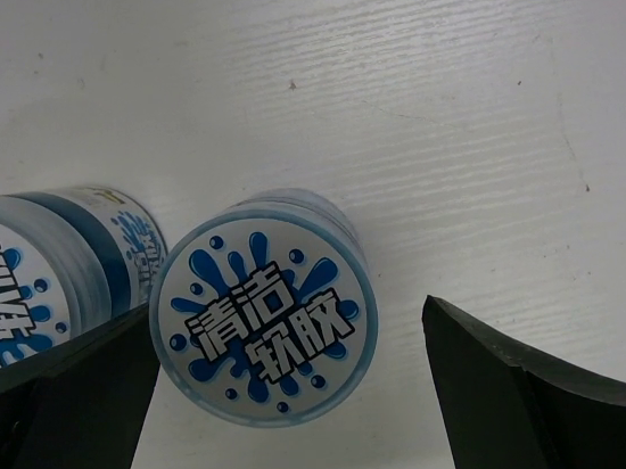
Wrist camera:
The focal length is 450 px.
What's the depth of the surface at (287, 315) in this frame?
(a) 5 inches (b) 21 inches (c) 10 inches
(a) 5 inches
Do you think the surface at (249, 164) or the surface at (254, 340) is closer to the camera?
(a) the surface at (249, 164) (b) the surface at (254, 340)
(b) the surface at (254, 340)
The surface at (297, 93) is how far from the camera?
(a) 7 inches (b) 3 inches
(a) 7 inches
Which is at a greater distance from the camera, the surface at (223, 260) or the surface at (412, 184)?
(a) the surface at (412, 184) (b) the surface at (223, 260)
(a) the surface at (412, 184)
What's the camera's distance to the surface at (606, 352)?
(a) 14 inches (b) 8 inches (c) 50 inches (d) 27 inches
(b) 8 inches
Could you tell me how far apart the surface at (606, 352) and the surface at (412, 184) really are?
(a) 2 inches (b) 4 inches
(b) 4 inches
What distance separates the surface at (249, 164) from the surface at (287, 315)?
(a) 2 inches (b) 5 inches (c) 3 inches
(c) 3 inches
